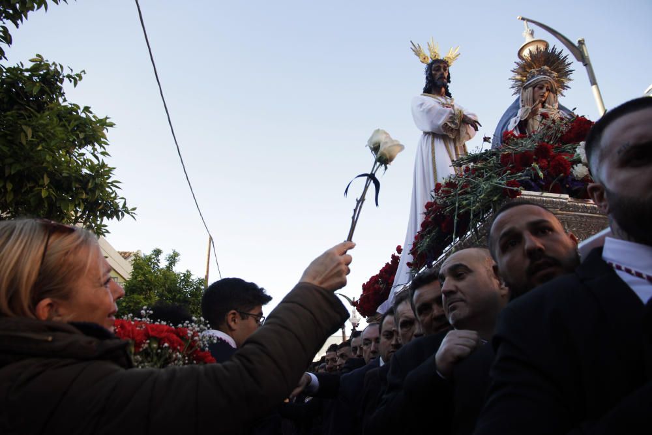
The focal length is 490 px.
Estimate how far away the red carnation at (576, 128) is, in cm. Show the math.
Edges: (584, 116), (567, 144)
True span: about 28.7 cm
Apparent span = sqrt((584 - 567)^2 + (144 - 116)^2) = 33 px
Depth = focal length * true span / apparent span = 490 * 28.7 / 33 = 426.2 cm
